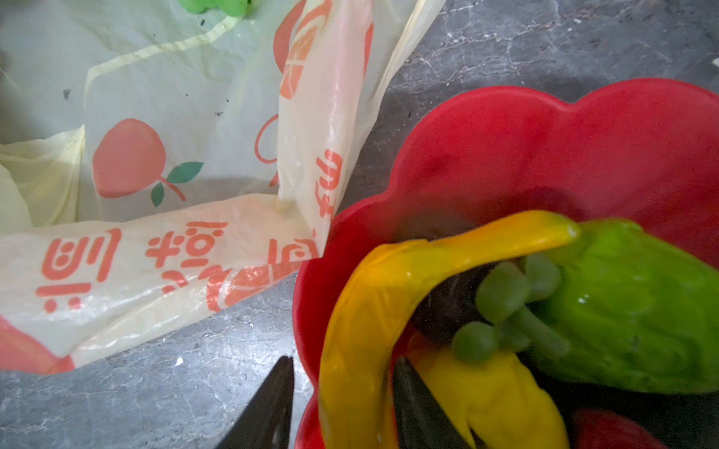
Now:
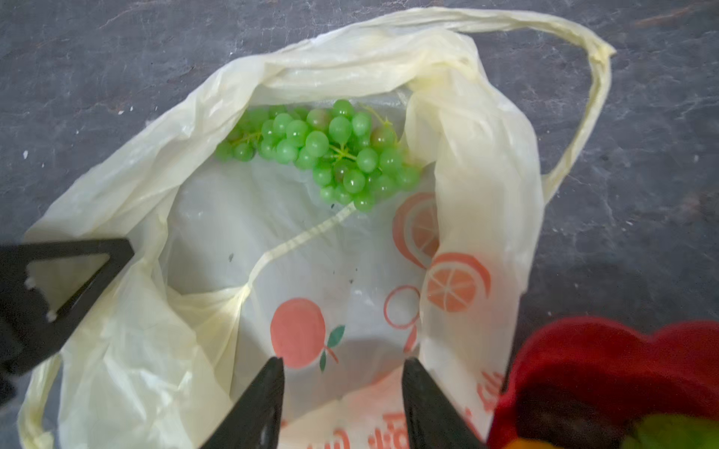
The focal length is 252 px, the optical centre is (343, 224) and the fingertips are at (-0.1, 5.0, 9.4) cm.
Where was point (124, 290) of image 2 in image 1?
out of view
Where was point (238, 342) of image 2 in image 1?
[79, 195]
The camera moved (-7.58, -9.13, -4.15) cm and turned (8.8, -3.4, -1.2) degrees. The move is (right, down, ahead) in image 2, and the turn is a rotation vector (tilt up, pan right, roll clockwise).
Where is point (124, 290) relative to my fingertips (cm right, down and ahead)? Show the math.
Match in image 1: out of view, so can't triangulate
Estimated depth ≈ 19.0 cm
Right of the camera ≈ -16.5 cm
Down from the camera ≈ 4.7 cm
From the fingertips = (right, down, depth) - fingertips = (-16.5, 4.7, 19.0) - (-0.1, 5.0, 9.4) = (-16.4, -0.3, 9.6) cm
Between the fingers? no
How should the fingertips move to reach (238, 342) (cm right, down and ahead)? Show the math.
Match in image 1: (79, 195)
Lens distortion: small
Without the rotation = (79, 195) rotated by (-8.8, 3.4, 1.2) degrees = (110, 229)
Shift in x = 110 - 238 = -128 px
Pixels from centre = 110 - 343 = -233 px
Depth = (focal length · move right - pixels from centre · move ahead) / shift = (252 · (-7.58) - (-233) · (-4.15)) / (-128) = (-1910.16 - 966.95) / (-128) = -2877.11 / (-128) = 22.5 cm
Right of the camera ≈ -9.4 cm
Down from the camera ≈ 9.9 cm
From the fingertips = (right, down, depth) - fingertips = (-9.4, 9.9, 22.5) - (-0.1, 5.0, 9.4) = (-9.3, 4.9, 13.1) cm
Between the fingers? no
